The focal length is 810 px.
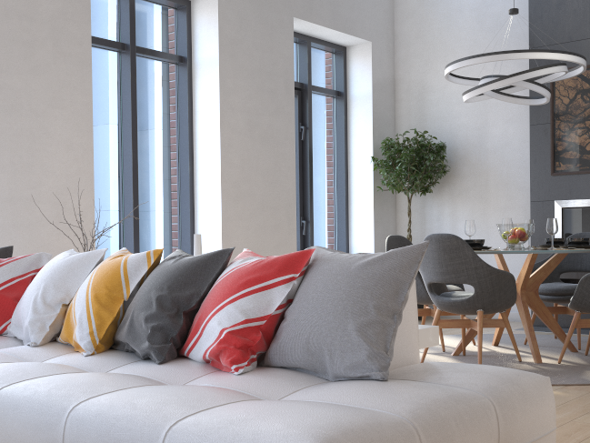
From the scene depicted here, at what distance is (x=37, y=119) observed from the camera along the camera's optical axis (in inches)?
224

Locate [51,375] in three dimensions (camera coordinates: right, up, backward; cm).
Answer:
(-81, -51, -269)

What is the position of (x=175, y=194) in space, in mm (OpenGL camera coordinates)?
(-1067, 240, -7238)

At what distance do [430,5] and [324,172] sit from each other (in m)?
2.16

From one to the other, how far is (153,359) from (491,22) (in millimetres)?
6583

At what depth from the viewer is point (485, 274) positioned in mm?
5109

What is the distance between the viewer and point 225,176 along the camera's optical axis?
23.2 ft

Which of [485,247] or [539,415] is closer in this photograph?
[539,415]

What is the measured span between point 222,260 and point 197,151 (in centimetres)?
435

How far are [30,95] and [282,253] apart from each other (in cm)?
284

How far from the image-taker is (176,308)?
293 centimetres

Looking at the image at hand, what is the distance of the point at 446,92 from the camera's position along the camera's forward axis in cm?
871

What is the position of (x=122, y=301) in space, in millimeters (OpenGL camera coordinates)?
(-676, -315, -3174)

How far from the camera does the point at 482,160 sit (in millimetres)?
8423

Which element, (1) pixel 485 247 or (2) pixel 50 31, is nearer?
(1) pixel 485 247

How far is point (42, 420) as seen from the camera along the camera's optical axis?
2317 mm

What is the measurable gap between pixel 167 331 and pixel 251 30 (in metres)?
4.96

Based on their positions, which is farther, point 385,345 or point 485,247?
point 485,247

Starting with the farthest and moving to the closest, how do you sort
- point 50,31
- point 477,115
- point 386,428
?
point 477,115, point 50,31, point 386,428

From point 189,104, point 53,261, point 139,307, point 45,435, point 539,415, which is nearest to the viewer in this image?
point 45,435

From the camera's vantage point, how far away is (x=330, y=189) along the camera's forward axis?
8953mm

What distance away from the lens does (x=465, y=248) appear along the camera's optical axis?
511 cm

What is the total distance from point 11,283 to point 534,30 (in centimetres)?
573
